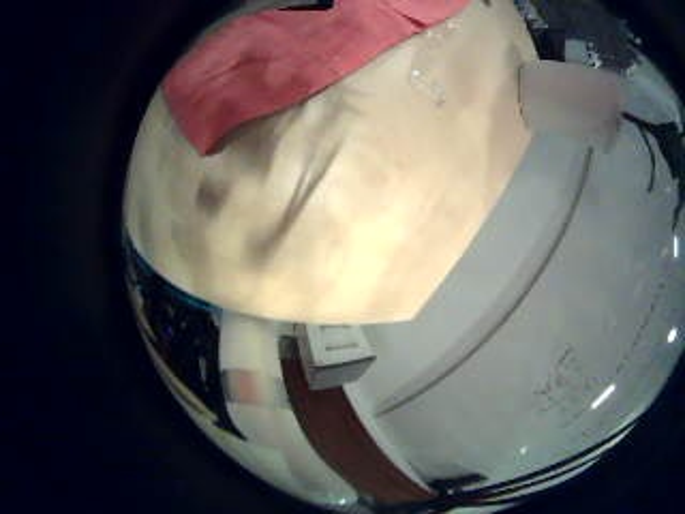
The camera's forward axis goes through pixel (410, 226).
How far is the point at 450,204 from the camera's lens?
25.1 centimetres

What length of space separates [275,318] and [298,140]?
22.5 cm

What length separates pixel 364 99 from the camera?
0.12 meters

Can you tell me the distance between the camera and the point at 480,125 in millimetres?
210

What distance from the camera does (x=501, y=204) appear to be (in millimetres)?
753

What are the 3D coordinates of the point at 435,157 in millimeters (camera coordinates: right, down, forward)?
(32, -88, 194)

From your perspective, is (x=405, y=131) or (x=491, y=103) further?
(x=491, y=103)

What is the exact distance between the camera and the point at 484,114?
0.669 feet

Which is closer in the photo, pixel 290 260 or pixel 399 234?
pixel 290 260

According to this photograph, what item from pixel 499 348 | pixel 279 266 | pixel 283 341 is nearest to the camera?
pixel 279 266

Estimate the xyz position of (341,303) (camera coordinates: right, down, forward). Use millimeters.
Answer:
(-104, 115, 215)

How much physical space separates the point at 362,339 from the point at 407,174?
1143mm

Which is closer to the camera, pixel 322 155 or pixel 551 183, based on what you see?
pixel 322 155

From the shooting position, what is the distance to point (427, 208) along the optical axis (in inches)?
8.90

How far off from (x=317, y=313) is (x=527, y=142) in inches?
22.16

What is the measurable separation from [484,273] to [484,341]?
33.2 centimetres

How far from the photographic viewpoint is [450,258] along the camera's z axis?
329mm

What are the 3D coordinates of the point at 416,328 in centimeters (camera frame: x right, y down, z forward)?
(3.2, 59.2, 83.3)

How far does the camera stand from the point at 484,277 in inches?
27.81

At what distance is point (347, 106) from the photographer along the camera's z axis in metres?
0.12

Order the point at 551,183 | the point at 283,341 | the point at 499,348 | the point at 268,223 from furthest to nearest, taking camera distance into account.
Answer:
the point at 283,341 → the point at 551,183 → the point at 499,348 → the point at 268,223

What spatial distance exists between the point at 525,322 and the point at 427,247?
64.0 centimetres

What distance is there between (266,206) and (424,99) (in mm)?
194
